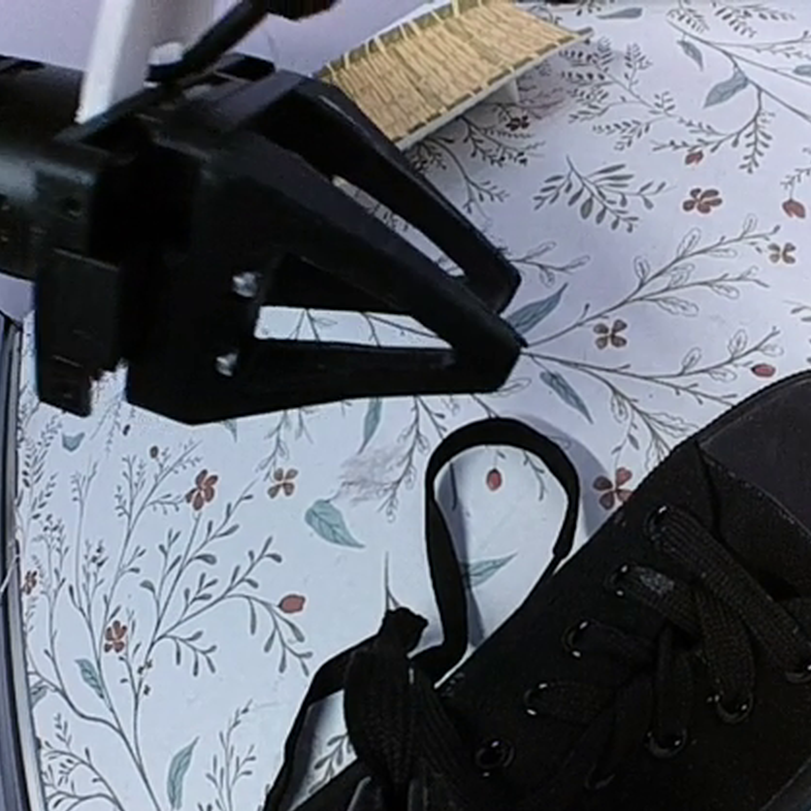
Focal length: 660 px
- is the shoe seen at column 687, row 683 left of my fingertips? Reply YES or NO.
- NO
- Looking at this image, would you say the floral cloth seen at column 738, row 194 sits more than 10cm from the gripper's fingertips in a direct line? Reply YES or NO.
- YES
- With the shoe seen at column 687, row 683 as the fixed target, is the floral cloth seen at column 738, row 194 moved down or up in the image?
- down
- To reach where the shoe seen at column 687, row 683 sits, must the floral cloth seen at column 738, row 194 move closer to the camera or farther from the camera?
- closer
